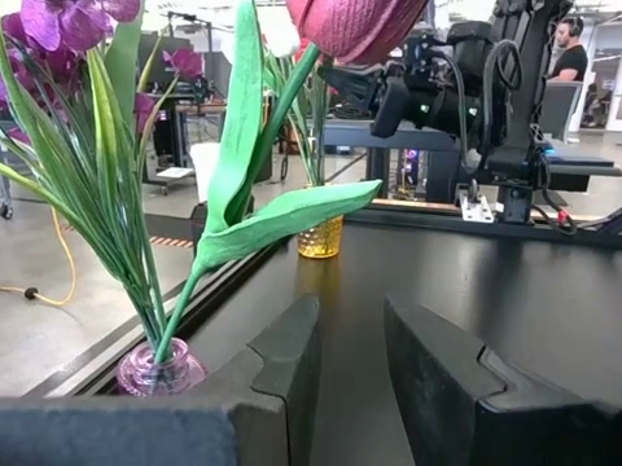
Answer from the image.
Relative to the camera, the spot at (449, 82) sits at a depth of 0.525 m.
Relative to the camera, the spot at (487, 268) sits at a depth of 0.577 m.
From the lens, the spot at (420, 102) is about 0.513 m away.
